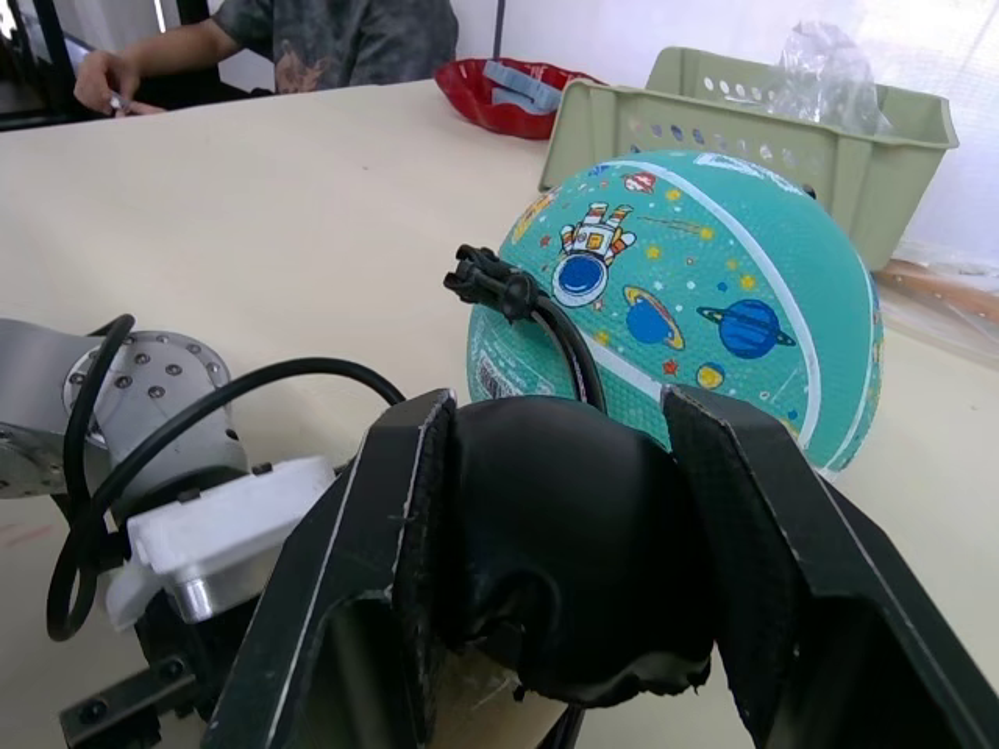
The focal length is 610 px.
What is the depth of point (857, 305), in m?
0.22
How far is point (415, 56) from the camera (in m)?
1.06
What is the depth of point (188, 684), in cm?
17.9
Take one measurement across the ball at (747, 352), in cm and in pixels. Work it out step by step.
True size: about 14.5 cm
Edges: (614, 159), (828, 470)
Size in pixels = sqrt((828 - 614)^2 + (470 - 159)^2) = 378 px
